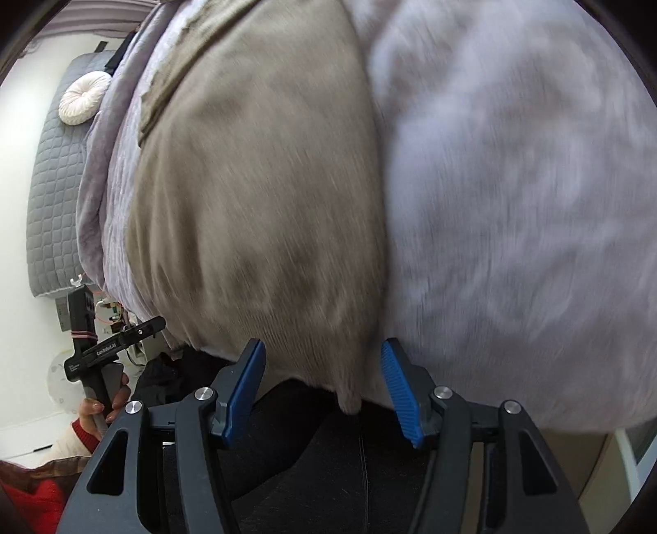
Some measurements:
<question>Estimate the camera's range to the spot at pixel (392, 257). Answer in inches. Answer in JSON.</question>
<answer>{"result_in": 4.4}</answer>
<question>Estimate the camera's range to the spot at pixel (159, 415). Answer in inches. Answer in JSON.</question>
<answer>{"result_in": 2.7}</answer>
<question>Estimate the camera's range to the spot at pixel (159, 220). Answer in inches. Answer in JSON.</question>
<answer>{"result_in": 7.7}</answer>
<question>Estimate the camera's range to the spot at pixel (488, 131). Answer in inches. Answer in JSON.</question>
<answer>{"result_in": 2.9}</answer>
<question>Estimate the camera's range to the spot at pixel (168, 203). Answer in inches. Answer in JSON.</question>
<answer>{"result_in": 7.1}</answer>
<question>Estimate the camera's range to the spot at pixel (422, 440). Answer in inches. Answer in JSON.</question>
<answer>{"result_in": 2.5}</answer>
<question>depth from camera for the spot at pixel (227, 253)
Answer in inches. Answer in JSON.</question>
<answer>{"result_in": 5.7}</answer>
